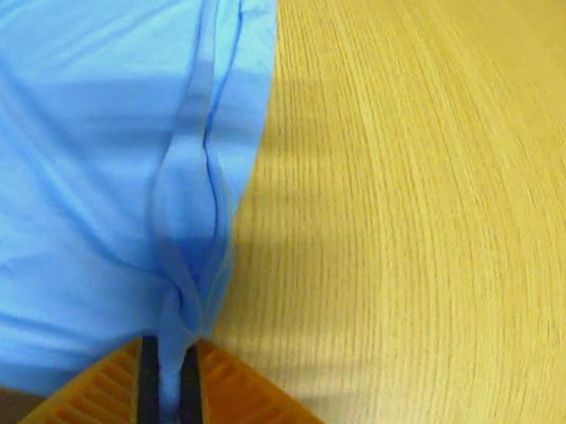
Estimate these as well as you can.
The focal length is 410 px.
### the depth at the spot at (276, 46)? Tell me briefly.
Close to 23 centimeters.

### dist the spot at (487, 201) to the spot at (276, 46)? Tell me briefly.
16 centimeters

### Give the depth of the spot at (296, 206) relative to the camera. Tell me briefly.
It's roughly 18 centimeters from the lens.

### Check if the spot at (54, 34) is closer to camera than the spot at (99, 315). Reply YES or NO.
NO.

